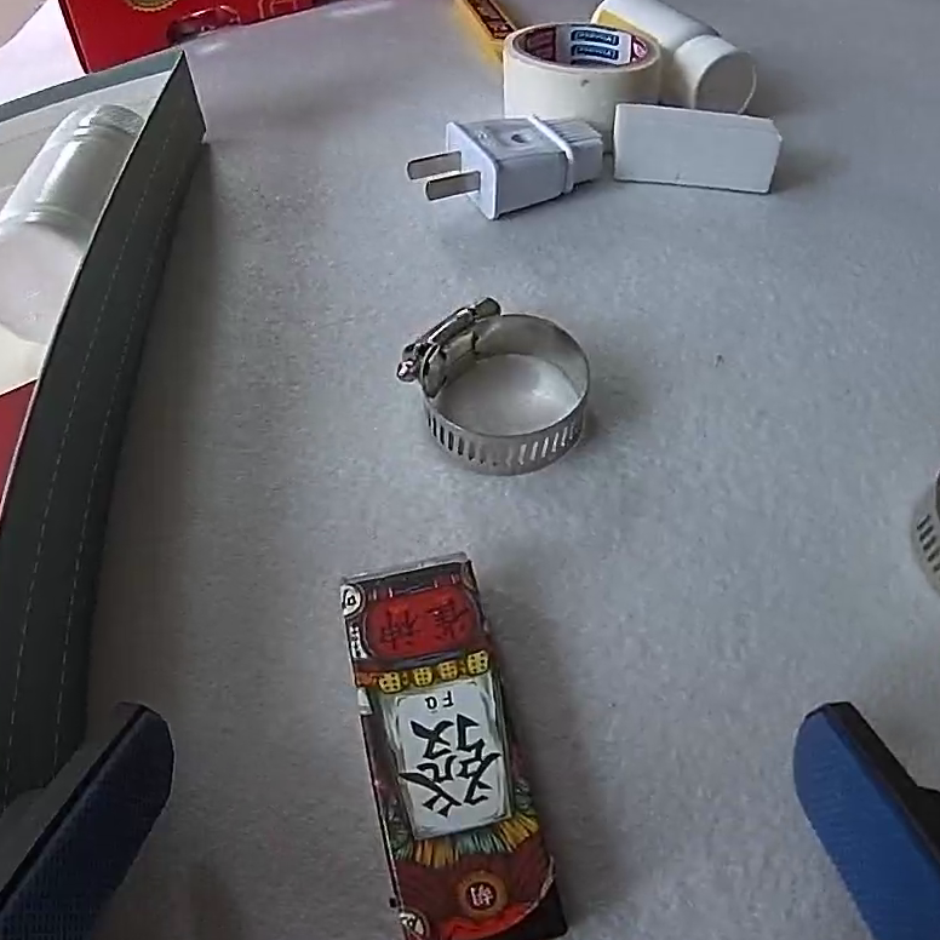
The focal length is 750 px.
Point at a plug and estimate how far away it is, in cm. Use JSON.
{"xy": [513, 162], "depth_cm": 18.8}
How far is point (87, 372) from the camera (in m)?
0.140
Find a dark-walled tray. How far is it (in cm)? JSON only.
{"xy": [76, 399], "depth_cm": 13.5}
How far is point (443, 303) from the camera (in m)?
0.181
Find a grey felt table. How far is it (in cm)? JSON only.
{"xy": [743, 302], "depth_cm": 18.0}
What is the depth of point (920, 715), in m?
0.118
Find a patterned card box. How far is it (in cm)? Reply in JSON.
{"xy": [458, 762], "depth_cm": 10.9}
